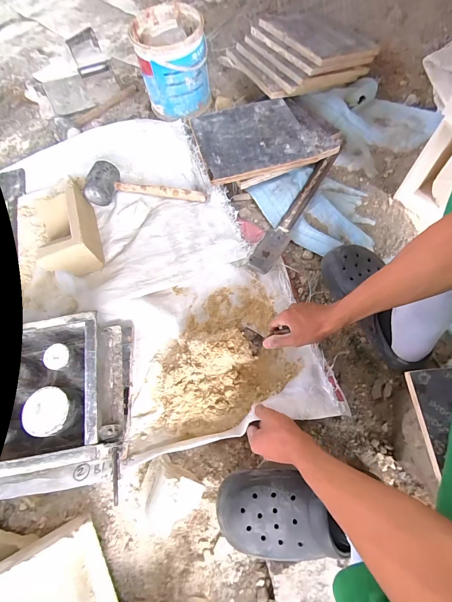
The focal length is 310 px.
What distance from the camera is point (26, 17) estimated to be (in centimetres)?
99.5

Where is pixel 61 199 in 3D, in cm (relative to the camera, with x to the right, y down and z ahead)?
(-36.3, -22.4, 68.2)

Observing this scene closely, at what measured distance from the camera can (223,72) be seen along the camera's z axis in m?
0.905

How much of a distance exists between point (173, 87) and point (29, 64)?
1.775ft

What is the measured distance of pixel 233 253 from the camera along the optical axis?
0.680 m

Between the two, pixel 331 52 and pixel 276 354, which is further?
pixel 331 52

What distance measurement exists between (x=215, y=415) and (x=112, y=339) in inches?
10.06

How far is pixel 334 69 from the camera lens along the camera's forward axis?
0.806 meters

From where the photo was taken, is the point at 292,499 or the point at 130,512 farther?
the point at 130,512

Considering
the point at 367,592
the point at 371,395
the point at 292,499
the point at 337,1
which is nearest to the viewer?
the point at 367,592

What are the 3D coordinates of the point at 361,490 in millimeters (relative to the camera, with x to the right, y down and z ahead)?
(129, 182, 295)

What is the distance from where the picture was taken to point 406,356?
0.527 m

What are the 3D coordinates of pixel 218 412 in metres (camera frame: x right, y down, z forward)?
(-0.014, 0.200, 0.554)

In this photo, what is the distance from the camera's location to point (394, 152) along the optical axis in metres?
0.772

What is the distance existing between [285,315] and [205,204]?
1.203 ft

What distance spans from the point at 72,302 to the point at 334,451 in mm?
596

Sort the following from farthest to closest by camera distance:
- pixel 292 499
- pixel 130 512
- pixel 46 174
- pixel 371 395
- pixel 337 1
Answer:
pixel 337 1
pixel 46 174
pixel 371 395
pixel 130 512
pixel 292 499

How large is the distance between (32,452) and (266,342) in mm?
459

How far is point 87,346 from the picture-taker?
515mm

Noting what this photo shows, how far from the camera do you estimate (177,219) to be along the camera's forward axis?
2.396 ft

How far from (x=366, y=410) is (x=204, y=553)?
36.3 centimetres

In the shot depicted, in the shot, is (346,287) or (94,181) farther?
(94,181)

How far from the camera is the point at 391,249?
26.48 inches
